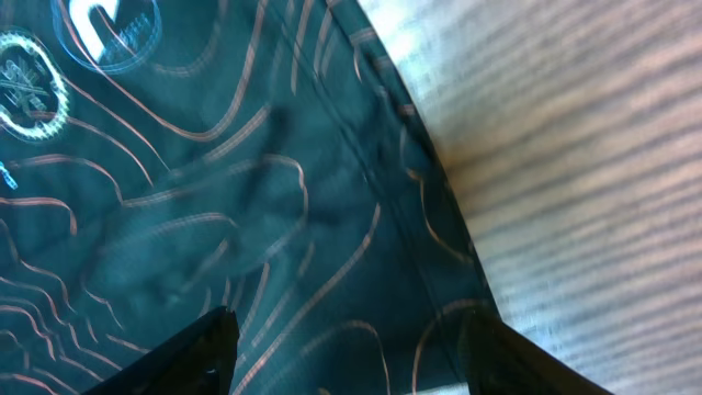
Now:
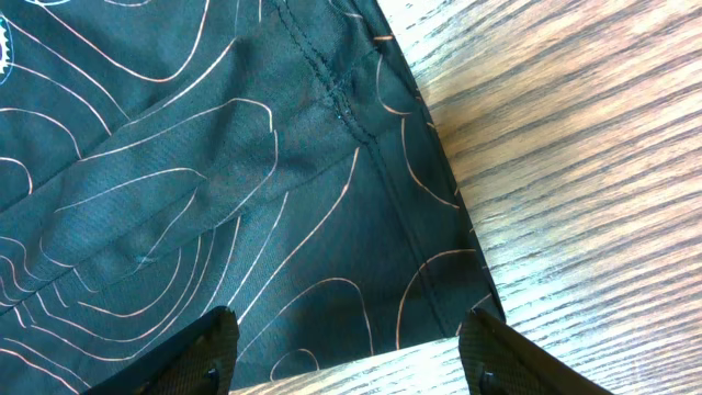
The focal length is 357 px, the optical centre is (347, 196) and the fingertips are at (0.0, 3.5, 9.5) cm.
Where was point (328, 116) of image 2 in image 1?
[354, 176]
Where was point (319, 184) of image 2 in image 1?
[344, 236]
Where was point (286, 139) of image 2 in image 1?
[315, 195]
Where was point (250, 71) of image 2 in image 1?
[285, 136]
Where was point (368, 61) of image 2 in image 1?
[393, 133]
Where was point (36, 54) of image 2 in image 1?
[91, 111]
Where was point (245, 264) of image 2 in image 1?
[269, 307]
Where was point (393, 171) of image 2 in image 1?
[412, 226]
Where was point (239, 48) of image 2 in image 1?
[276, 116]
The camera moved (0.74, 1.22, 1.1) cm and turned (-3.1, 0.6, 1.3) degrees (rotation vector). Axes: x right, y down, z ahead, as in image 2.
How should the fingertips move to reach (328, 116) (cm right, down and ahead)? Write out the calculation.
Match in image 1: (354, 176)
Lens distortion: small
With the camera's turn undone = (354, 176) rotated by (3.1, -0.6, -1.3) degrees = (350, 156)
Disparity in y = 156 - 116 = 40 px
Pixels from centre = 156 - 196 = -40 px
Depth = (focal length × move down - pixels from centre × move ahead) / disparity = (357 × 1.22 - (-40) × 1.1) / 40 = (435.54 - (-44)) / 40 = 479.54 / 40 = 12.0 cm
Right of the camera = (x - centre x) × depth / focal length = (328 - 347) × 12.0 / 357 = -0.6 cm
Down from the camera = (y - centre y) × depth / focal length = (116 - 196) × 12.0 / 357 = -2.7 cm
From the fingertips = (right, down, depth) - fingertips = (-0.6, -2.7, 12.0) - (0.0, 3.5, 9.5) = (-0.6, -6.2, 2.5) cm
Is that point where the fingertips would close? no
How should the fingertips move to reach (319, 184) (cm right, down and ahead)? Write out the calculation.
Match in image 1: (344, 236)
Lens distortion: small
With the camera's turn undone = (344, 236) rotated by (3.1, -0.6, -1.3) degrees = (341, 217)
Disparity in y = 217 - 184 = 33 px
Pixels from centre = 217 - 196 = 21 px
Depth = (focal length × move down - pixels from centre × move ahead) / disparity = (357 × 1.22 - 21 × 1.1) / 33 = (435.54 - 23.1) / 33 = 412.44 / 33 = 12.5 cm
Right of the camera = (x - centre x) × depth / focal length = (319 - 347) × 12.5 / 357 = -1.0 cm
Down from the camera = (y - centre y) × depth / focal length = (184 - 196) × 12.5 / 357 = -0.4 cm
From the fingertips = (right, down, depth) - fingertips = (-1.0, -0.4, 12.5) - (0.0, 3.5, 9.5) = (-1.0, -3.9, 3.0) cm
Is that point where the fingertips would close? no
